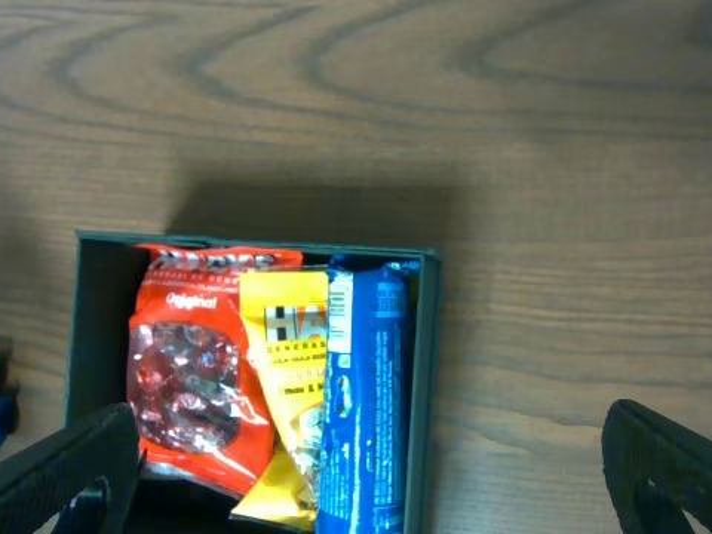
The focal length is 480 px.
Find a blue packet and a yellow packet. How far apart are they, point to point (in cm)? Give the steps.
Blue packet: pixel (370, 310), depth ≈ 24.0 cm
Yellow packet: pixel (284, 297), depth ≈ 27.5 cm
Gap in the image plane ≈ 4.9 cm
Depth gap = 27.5 − 24.0 = 3.5 cm
Straight-line distance = √(gap in the image plane² + depth gap²) = √(4.9² + 3.5²) = 6.0 cm
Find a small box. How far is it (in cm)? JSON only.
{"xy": [178, 506], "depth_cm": 31.2}
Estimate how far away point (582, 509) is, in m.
0.283
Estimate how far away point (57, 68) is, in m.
0.367
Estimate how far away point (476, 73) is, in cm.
30.4
